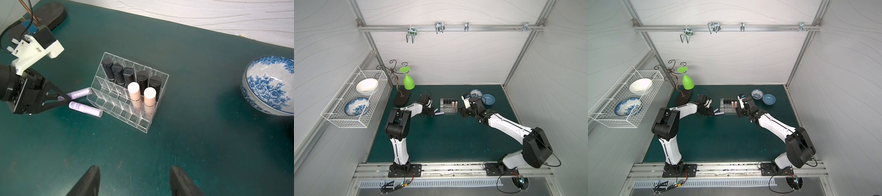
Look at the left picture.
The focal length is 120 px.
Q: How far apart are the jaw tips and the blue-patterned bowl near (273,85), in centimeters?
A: roughly 34.7 centimeters
